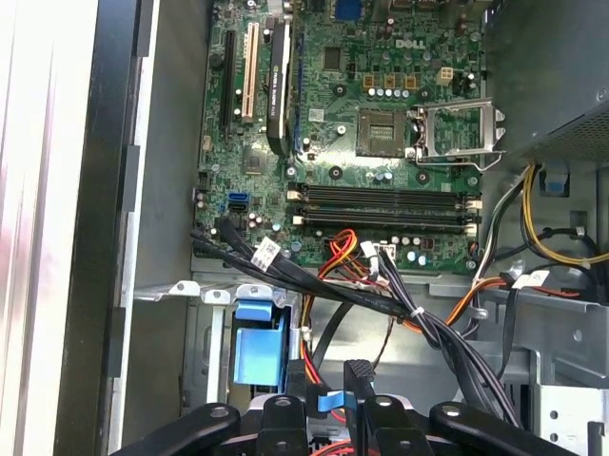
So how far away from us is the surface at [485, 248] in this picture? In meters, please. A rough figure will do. The depth is 0.32 meters.
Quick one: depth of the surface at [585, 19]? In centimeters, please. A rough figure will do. It's 22 centimeters away.
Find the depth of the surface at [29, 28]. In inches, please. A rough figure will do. The depth is 14 inches.
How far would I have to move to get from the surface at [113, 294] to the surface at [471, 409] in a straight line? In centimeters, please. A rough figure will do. Just about 15 centimeters.
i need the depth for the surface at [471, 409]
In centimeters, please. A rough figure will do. Estimated at 11 centimeters.
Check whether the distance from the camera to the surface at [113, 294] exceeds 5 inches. Yes.
